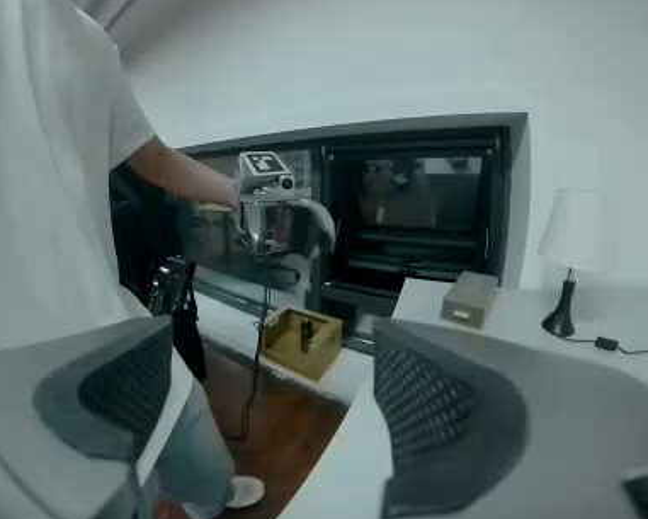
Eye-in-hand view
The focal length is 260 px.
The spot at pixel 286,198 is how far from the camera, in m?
0.37 m.

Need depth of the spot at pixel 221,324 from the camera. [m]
1.91 m.

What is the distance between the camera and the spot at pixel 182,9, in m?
1.11 m.

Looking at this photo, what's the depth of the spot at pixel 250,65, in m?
1.05 m.

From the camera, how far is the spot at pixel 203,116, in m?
1.26 m.

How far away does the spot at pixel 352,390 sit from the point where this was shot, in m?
1.29 m.

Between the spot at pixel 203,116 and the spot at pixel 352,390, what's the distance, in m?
1.75 m.

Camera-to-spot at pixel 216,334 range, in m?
1.82 m.

